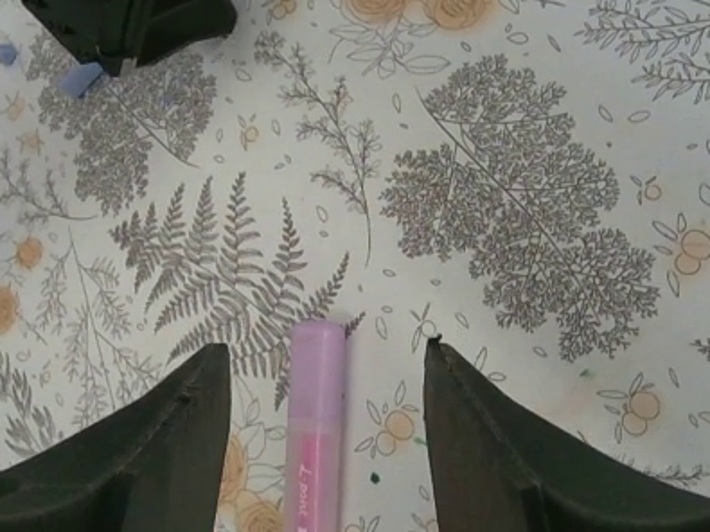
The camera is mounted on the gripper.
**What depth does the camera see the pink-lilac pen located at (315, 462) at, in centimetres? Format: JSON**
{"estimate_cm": 28.9}

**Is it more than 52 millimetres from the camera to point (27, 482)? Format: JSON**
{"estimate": true}

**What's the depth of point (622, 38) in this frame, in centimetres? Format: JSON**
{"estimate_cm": 27.3}

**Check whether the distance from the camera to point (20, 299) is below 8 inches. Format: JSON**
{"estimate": false}

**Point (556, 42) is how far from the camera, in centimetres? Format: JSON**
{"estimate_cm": 28.5}

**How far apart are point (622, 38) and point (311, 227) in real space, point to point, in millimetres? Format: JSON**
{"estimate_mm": 150}

